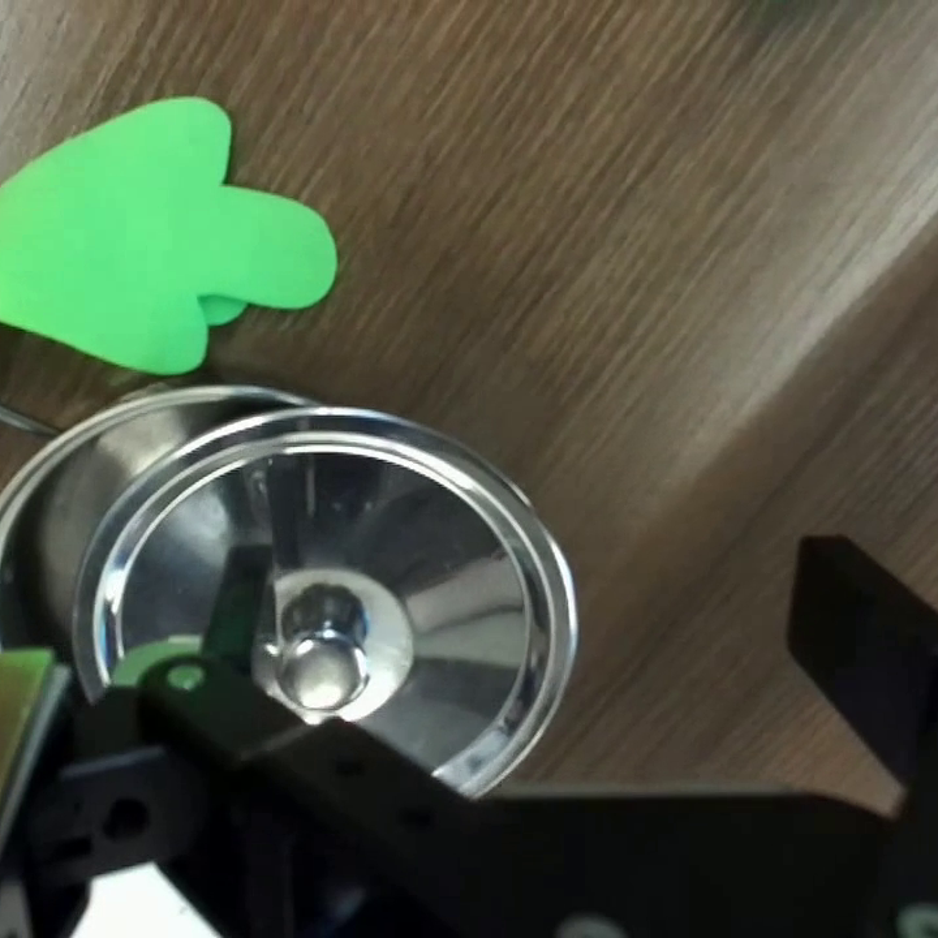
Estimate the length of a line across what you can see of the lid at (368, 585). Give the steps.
True size ≈ 9.2 cm
Opposite edges: (117, 508), (573, 649)
Apparent size = sqrt((573 - 117)^2 + (649 - 508)^2) = 477 px
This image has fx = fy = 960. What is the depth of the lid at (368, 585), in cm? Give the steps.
Depth = focal length * true size / apparent size = 960 * 9.2 / 477 = 18.5 cm
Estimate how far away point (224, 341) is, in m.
0.198
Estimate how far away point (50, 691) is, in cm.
10.8
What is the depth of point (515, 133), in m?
0.187
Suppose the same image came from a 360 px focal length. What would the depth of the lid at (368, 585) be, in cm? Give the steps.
Depth = focal length * true size / apparent size = 360 * 9.2 / 477 = 6.9 cm
